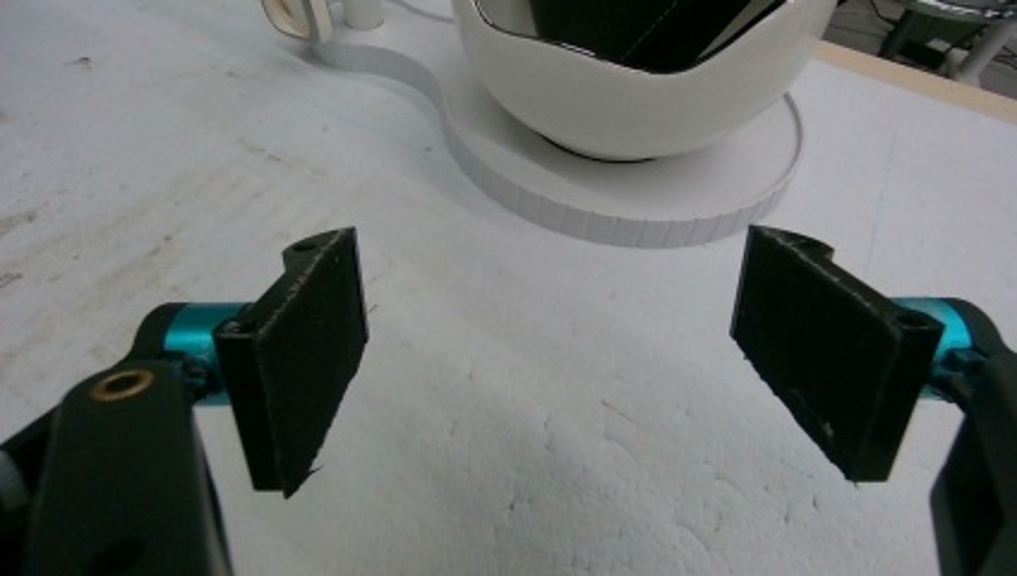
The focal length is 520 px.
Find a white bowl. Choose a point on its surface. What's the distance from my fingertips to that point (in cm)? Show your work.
Where the fingertips would meet: at (549, 317), depth ≈ 11.2 cm
White bowl: at (620, 114), depth ≈ 16.5 cm
Ahead = object depth - fingertip depth = 16.5 - 11.2 = 5.3 cm
Right of the fingertips ≈ 2.7 cm
Down from the fingertips ≈ -6.1 cm
Total distance = √(ahead² + right² + down²) = √(5.3² + 2.7² + (-6.1)²) = 8.5 cm
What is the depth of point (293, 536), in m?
0.136
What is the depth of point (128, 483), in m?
0.053
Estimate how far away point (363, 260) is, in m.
0.193
